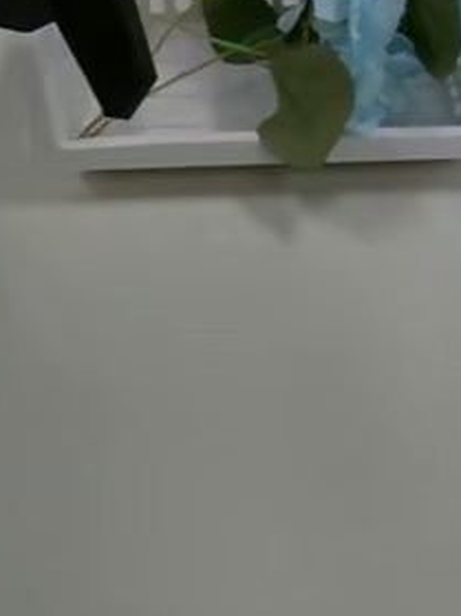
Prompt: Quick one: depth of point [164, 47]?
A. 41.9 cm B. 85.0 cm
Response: B

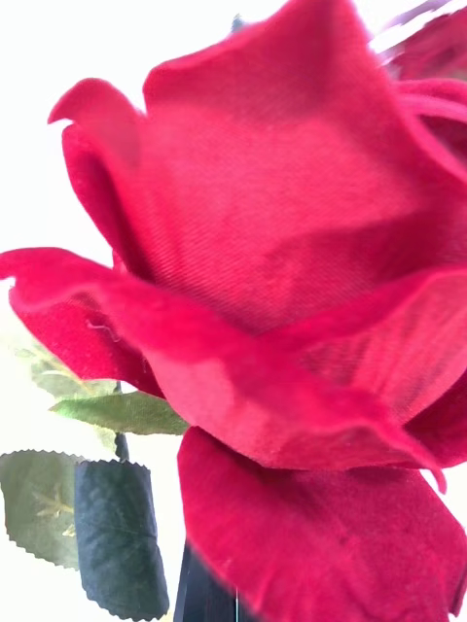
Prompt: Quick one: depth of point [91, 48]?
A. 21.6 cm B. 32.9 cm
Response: B

